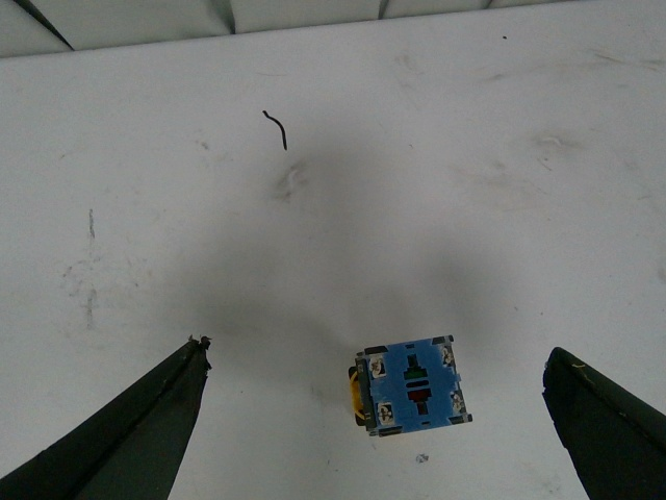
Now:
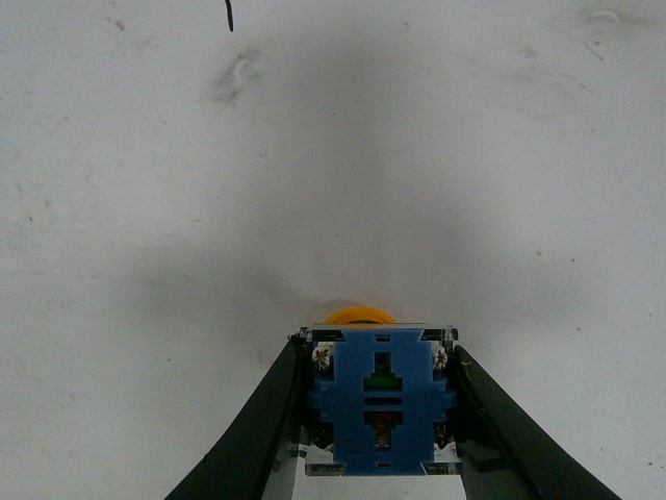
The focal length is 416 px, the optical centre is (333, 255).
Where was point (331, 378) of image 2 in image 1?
[384, 375]
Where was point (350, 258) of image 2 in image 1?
[377, 313]
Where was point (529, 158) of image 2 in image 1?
[504, 240]
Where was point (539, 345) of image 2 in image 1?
[521, 377]
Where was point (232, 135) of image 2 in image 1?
[287, 224]
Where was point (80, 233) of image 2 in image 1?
[174, 295]
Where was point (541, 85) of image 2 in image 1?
[509, 188]
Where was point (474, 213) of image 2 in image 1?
[466, 279]
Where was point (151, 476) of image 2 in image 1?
[228, 485]
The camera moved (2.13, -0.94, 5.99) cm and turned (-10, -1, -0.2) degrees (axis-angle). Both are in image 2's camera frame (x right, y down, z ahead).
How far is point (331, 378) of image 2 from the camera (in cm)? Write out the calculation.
Same point in image 1: (384, 375)
Lens distortion: small
With the camera's turn undone = (384, 375) rotated by (10, 1, 0.2) degrees = (389, 300)
Shift in y = 300 − 378 = -78 px
Pixels from centre = 300 − 255 = 45 px
Depth = (focal length × move down − pixels from centre × move ahead) / shift = (416 × (-0.94) − 45 × 5.99) / (-78) = (-391.04 − 269.55) / (-78) = -660.59 / (-78) = 8.5 cm
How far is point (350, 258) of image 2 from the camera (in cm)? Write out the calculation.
Same point in image 1: (377, 313)
Lens distortion: small
With the camera's turn undone = (377, 313) rotated by (10, 1, 0.2) degrees = (384, 240)
Shift in x = 384 − 350 = 34 px
Pixels from centre = 384 − 333 = 51 px
Depth = (focal length × move right − pixels from centre × move ahead) / shift = (416 × 2.13 − 51 × 5.99) / 34 = (886.08 − 305.49) / 34 = 580.59 / 34 = 17.1 cm
